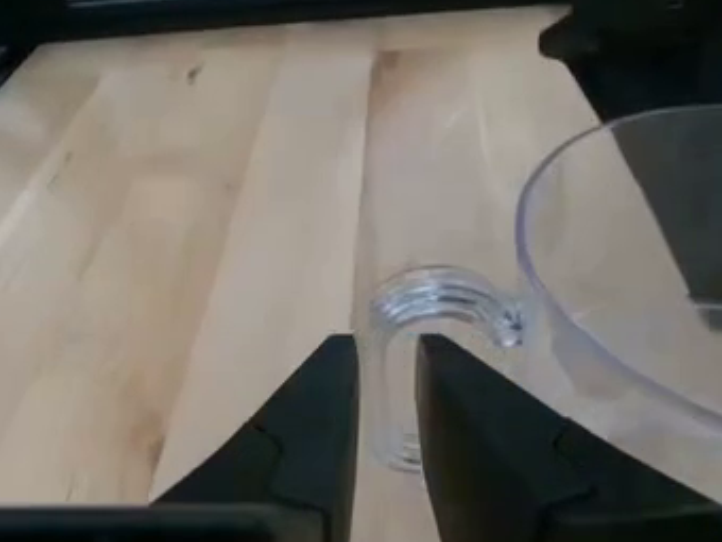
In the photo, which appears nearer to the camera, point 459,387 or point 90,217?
point 459,387

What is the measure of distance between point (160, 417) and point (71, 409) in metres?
0.027

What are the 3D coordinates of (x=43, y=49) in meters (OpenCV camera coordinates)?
(-0.181, -0.126, 0.378)

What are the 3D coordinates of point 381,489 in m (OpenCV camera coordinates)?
(0.004, 0.050, 0.161)

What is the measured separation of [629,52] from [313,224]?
0.117 meters

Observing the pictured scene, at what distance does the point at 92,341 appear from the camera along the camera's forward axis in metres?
0.203

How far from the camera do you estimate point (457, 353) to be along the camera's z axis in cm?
9.8

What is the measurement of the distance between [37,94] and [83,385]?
8.07 inches

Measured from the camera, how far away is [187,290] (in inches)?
8.54

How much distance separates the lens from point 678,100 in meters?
0.158

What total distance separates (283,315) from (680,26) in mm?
127

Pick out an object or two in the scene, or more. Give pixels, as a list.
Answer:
- clear handle [442, 307]

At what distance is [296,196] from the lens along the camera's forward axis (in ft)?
0.820

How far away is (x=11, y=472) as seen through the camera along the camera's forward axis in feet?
0.562

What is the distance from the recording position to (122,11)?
374mm

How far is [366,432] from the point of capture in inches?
6.76

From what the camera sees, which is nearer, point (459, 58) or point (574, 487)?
point (574, 487)
